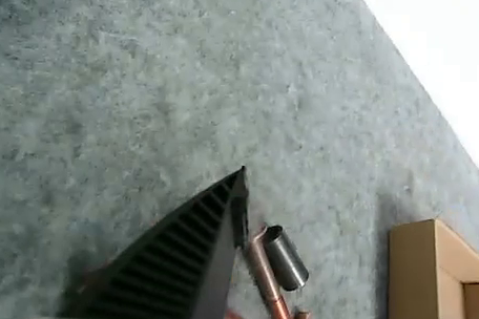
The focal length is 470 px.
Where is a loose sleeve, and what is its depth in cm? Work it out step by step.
Pixel: (285, 257)
Endpoints: (267, 228), (299, 289)
Apparent span = √((299 - 267)² + (289 - 228)²) = 69 px
Real span ≈ 3.7 cm
Distance = focal length × real span / apparent span = 470 × 3.7 / 69 = 25.2 cm
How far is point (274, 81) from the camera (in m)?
0.322
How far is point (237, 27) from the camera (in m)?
0.308
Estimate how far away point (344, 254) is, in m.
0.326
